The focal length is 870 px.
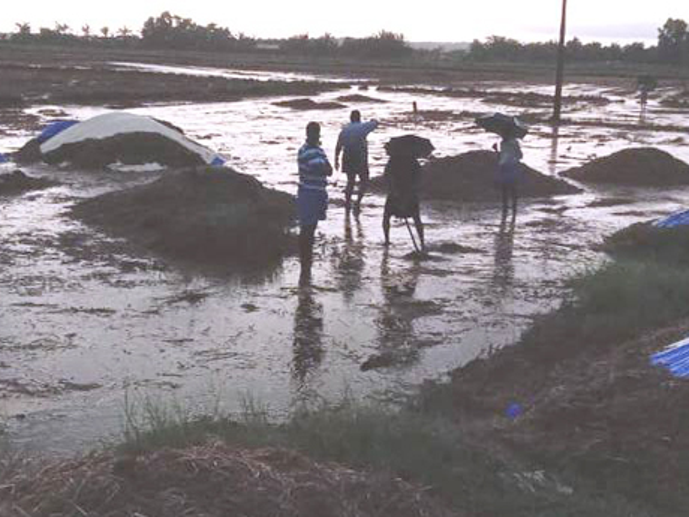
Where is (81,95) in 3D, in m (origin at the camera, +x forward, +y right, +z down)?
(38.54, -11.70, -7.27)

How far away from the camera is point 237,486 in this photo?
338 centimetres

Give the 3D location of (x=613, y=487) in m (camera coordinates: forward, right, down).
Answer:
(4.39, 1.34, 1.14)

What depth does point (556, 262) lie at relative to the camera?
1063cm

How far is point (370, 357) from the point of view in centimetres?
708

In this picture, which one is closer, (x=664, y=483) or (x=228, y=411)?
(x=664, y=483)

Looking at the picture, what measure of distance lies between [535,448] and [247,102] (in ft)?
122

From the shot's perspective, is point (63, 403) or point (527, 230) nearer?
point (63, 403)

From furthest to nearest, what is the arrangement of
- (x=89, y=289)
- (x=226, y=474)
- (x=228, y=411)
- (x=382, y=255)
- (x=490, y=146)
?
1. (x=490, y=146)
2. (x=382, y=255)
3. (x=89, y=289)
4. (x=228, y=411)
5. (x=226, y=474)

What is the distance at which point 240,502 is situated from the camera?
3281 millimetres

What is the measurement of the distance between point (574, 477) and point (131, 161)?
14.9 m

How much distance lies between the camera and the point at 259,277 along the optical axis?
9.71 meters

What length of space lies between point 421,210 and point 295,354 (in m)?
7.45

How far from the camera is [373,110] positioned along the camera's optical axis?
37291 mm

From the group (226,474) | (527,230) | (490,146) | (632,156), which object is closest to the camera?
(226,474)

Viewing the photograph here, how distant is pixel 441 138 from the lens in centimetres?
2611

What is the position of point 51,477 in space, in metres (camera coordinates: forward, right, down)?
(3.41, -1.15, 0.86)

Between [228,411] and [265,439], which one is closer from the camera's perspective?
[265,439]

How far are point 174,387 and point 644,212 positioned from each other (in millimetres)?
10539

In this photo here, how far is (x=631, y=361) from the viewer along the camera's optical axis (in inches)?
227

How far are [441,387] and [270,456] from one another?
2.61 meters

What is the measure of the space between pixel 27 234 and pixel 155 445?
8060 millimetres

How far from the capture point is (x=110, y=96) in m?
38.9
